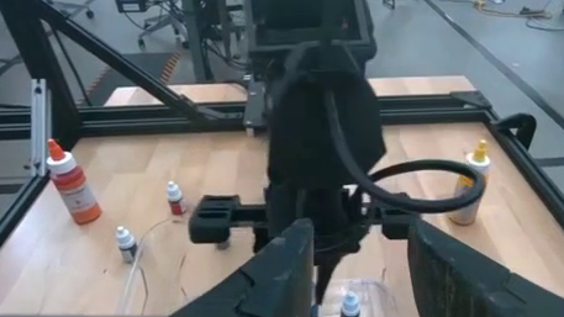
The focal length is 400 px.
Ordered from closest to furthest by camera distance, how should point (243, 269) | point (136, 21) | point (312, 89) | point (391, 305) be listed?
point (243, 269)
point (312, 89)
point (391, 305)
point (136, 21)

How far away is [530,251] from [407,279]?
0.538 feet

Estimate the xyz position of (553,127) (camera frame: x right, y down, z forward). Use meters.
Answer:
(1.707, -0.198, 2.364)

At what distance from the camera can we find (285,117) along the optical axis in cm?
21.7

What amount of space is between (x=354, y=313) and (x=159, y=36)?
3.390m

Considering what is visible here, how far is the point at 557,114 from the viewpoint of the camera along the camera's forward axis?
8.183 feet

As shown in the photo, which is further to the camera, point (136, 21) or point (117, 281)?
point (136, 21)

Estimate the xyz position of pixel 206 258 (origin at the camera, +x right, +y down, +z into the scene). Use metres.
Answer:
(-0.089, 0.121, 0.486)

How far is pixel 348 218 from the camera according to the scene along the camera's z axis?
0.258 meters

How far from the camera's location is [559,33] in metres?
3.738

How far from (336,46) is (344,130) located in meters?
0.044

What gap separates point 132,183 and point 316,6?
0.447m

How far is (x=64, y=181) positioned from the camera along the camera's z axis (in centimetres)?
50.7

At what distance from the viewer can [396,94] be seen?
809mm

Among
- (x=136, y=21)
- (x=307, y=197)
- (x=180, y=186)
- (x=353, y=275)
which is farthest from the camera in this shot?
(x=136, y=21)

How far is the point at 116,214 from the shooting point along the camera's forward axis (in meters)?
0.561

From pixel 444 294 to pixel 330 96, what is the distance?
0.486ft

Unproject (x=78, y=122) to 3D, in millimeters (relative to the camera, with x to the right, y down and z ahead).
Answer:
(-341, -59, 715)

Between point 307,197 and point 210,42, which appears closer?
point 307,197

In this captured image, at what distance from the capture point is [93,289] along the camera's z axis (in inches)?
18.02

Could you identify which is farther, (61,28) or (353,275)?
(61,28)

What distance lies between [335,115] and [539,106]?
9.688 ft

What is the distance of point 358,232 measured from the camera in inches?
10.42
